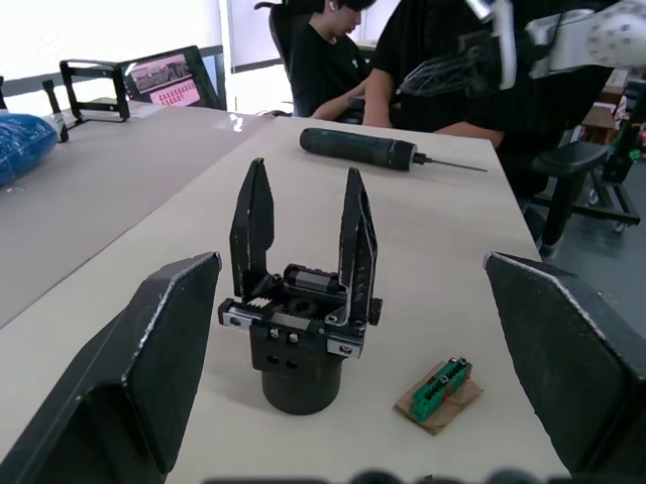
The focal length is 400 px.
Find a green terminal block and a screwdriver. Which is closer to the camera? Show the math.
Green terminal block: pixel (454, 373), depth: about 23.9 cm
Screwdriver: pixel (382, 151), depth: about 55.6 cm
Compare the depths: 23.9 < 55.6
Closer: green terminal block
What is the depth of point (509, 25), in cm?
38.3
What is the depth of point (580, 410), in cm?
6.8
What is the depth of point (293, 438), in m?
0.219
